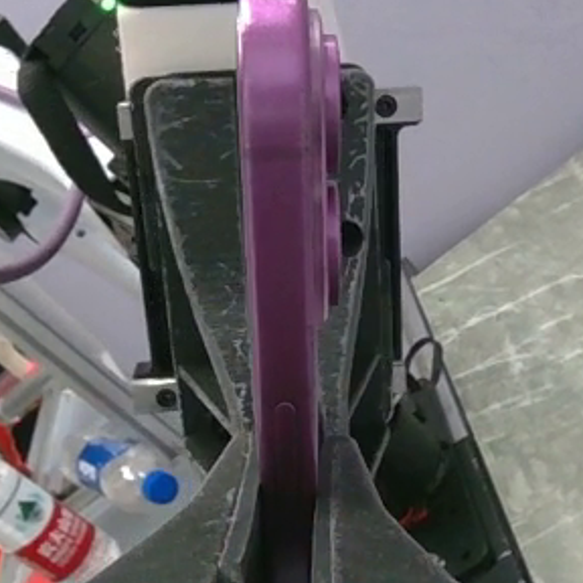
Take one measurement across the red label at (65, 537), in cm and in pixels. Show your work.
Physical size ≈ 5.8 cm
Opposite edges: (41, 570), (81, 516)
Size in the image = √((81 − 41)² + (570 − 516)²) = 67 px
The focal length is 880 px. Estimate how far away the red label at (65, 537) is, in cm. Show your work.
Distance = focal length × physical size ÷ size in the image = 880 × 5.8 ÷ 67 = 76.2 cm
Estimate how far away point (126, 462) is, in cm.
84.1
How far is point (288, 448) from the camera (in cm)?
11.2
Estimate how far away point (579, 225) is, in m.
0.706
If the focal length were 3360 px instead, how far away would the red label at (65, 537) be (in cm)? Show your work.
Distance = focal length × physical size ÷ size in the image = 3360 × 5.8 ÷ 67 = 290.9 cm
